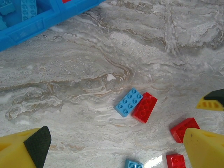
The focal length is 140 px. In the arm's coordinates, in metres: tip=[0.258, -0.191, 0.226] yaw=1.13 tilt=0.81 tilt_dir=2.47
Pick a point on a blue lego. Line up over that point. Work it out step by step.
Blue lego: at (129, 101)
Spot straight below the gripper: (92, 133)
Offset right in the picture ~ 0.077 m
Offset up in the picture ~ 0.067 m
Picture right, in the arm's axes = (cos(yaw), sin(yaw)) = (cos(1.13), sin(1.13)) = (0.427, 0.904)
Picture up, in the arm's axes = (-sin(yaw), cos(yaw)) = (-0.904, 0.427)
Move = offset right * picture right + offset up * picture up = 0.077 * (0.427, 0.904) + 0.067 * (-0.904, 0.427) = (-0.028, 0.098) m
New position = tip + move = (0.258, -0.191) + (-0.028, 0.098) = (0.230, -0.093) m
Length of the move = sqrt((-0.028)**2 + 0.098**2) = 0.102 m
Lined up to begin with (within 0.02 m)? 0.102 >= 0.02, so no
